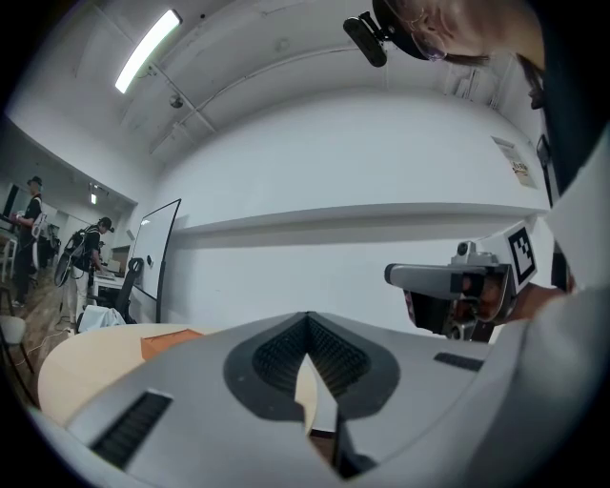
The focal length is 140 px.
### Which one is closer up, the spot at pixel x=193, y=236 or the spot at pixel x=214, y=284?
The spot at pixel x=214, y=284 is nearer.

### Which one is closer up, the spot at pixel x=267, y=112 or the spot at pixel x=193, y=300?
The spot at pixel x=193, y=300 is nearer.

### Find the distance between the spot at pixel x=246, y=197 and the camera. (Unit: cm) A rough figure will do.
Roughly 95 cm.

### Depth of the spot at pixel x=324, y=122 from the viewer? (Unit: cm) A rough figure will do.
Approximately 100 cm.

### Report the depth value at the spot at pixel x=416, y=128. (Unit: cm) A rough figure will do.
76 cm, roughly.

